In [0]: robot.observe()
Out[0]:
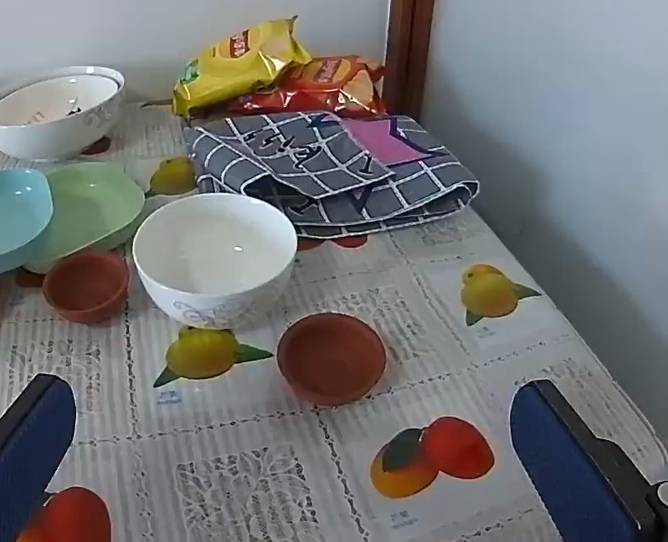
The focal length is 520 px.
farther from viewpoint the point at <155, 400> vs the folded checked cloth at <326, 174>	folded checked cloth at <326, 174>
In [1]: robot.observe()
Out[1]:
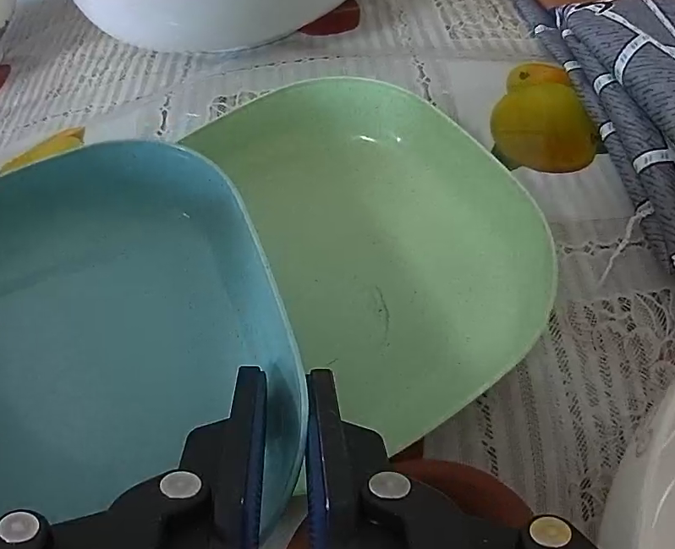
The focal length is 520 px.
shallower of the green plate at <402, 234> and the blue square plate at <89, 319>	blue square plate
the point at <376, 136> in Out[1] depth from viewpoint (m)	0.209
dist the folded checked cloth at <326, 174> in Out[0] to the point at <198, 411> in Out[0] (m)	0.276
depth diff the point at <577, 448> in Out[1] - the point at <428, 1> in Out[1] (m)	-0.126
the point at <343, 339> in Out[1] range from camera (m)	0.178
